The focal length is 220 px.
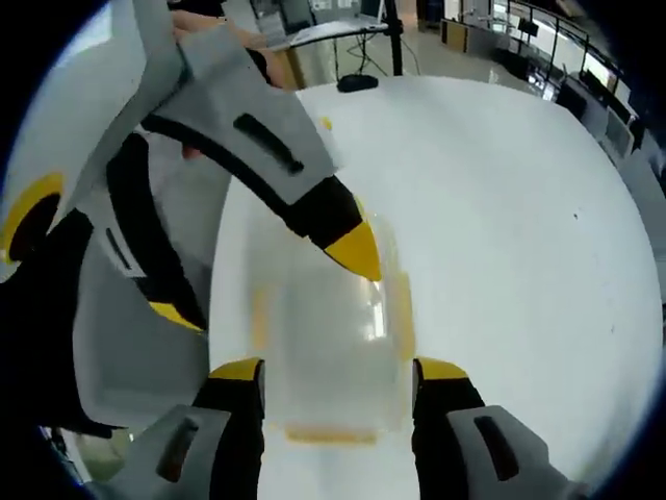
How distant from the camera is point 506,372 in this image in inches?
6.21

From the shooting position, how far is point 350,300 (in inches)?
8.82

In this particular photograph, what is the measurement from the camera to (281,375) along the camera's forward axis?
0.204 metres

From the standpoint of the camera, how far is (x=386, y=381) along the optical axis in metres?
0.184

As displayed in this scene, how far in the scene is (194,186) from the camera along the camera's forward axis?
0.934 feet

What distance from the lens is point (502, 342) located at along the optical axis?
17.3cm

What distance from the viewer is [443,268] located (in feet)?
0.718

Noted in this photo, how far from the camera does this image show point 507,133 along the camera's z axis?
29.1cm

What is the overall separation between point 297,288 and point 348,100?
15.96 inches

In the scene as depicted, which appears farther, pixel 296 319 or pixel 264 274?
pixel 264 274

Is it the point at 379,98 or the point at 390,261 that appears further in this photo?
the point at 379,98

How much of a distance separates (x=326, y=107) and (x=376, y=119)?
12.0 centimetres

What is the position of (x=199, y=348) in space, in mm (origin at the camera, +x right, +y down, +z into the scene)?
(-186, 125, 236)

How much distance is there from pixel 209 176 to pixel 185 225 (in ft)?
0.342

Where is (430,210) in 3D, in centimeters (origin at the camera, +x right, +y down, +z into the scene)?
(11.5, -5.5, 24.9)

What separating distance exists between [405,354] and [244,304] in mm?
189

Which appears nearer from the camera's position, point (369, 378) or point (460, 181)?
point (369, 378)
